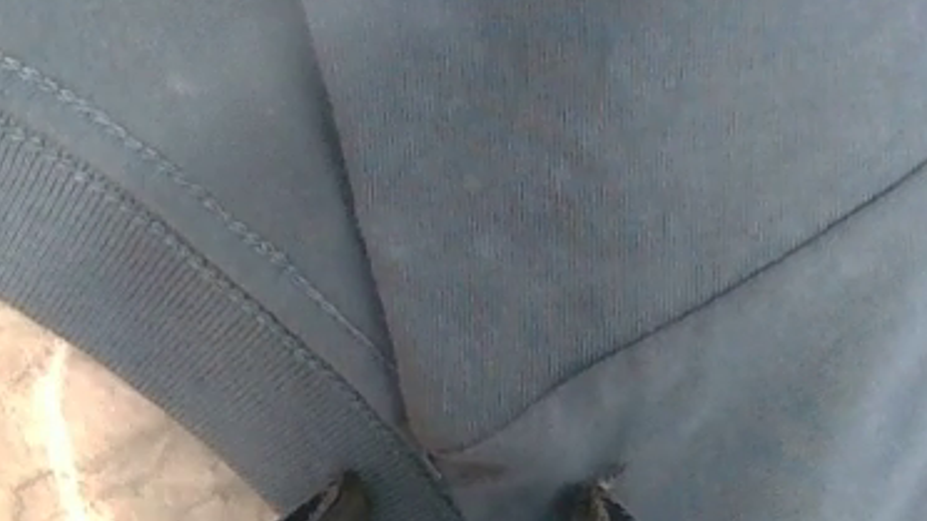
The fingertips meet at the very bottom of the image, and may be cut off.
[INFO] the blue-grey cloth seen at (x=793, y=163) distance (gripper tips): 2.7 inches
